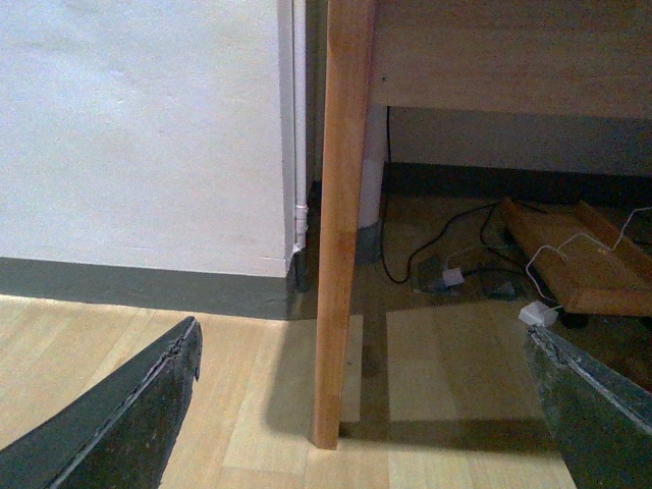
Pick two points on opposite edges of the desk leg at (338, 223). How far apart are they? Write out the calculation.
Physical size ≈ 3.5 cm
Edge pixels: (321, 223), (358, 224)
Size in pixels = √((358 - 321)² + (224 - 223)²) = 37 px
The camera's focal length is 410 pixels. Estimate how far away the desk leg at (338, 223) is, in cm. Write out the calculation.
Distance = focal length · physical size / size in pixels = 410 · 3.5 / 37 = 38.8 cm
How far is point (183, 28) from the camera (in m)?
0.581
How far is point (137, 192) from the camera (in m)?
0.724
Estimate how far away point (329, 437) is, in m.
0.576
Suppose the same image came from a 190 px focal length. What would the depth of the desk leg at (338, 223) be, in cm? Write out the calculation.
Distance = focal length · physical size / size in pixels = 190 · 3.5 / 37 = 18.0 cm
